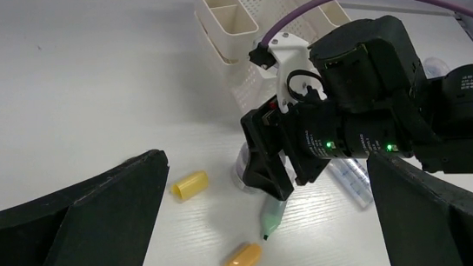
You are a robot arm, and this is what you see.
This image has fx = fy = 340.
How far must the jaws travel forward to reach the level of the green marker (centimetres)? Tell me briefly.
About 10.4 cm, forward only.
Please estimate the fingertips' distance from the yellow cap at (195,182). I need it in centimetres. Answer in a sentence.
The gap is 28.8 cm.
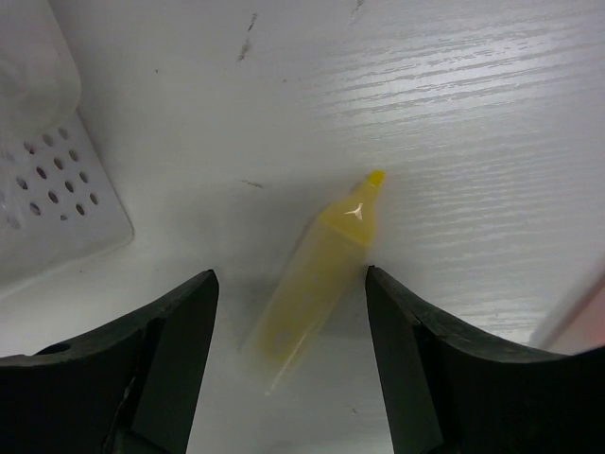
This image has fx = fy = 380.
Please estimate the fingertips' distance from the yellow highlighter. I need it in centimetres. Answer in a sentence.
The gap is 1.7 cm.
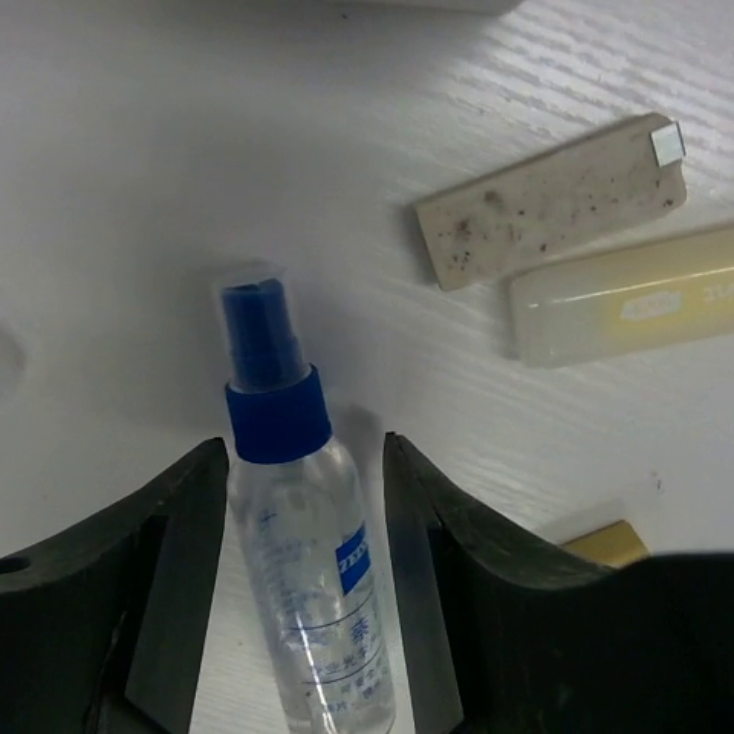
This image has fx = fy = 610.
Please estimate the fingertips' distance from the yellow marker at (722,282). I need it in centimetres. Answer in a sentence.
The gap is 10.2 cm.
